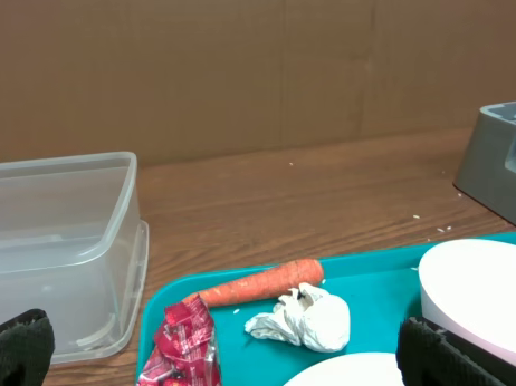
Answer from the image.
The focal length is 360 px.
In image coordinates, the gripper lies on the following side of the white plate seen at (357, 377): left.
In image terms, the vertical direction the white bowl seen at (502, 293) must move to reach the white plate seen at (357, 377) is down.
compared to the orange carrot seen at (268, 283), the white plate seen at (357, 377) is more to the right in this shot.
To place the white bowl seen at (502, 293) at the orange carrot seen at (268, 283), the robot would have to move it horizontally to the left in the image.
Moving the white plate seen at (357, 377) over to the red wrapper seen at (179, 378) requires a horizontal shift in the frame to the left.
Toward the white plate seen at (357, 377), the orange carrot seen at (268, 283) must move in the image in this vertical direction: down.
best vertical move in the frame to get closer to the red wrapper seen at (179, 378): down
